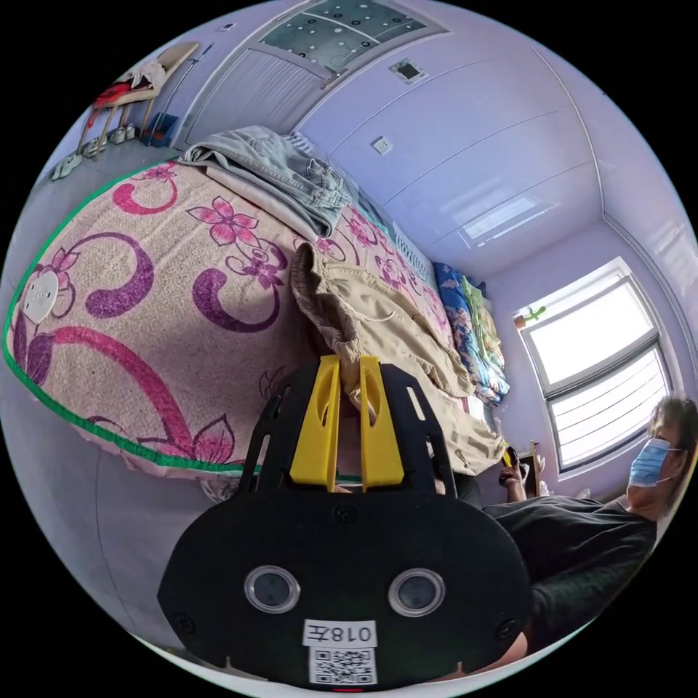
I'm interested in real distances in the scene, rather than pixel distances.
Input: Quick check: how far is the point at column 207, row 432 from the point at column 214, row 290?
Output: About 7.3 in.
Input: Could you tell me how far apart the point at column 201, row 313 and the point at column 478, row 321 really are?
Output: That's roughly 66.3 in.
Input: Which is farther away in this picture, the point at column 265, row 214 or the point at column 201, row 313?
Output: The point at column 265, row 214, I'd say.
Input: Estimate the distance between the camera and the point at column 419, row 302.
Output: Looks like 39.9 in.
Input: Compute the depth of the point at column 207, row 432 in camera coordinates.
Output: The point at column 207, row 432 sits about 7.3 in away.
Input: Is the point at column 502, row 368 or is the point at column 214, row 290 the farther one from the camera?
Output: I'd go with the point at column 502, row 368.
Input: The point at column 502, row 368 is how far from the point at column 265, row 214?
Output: Close to 74.3 in.
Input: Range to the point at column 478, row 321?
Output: The point at column 478, row 321 sits about 55.3 in away.
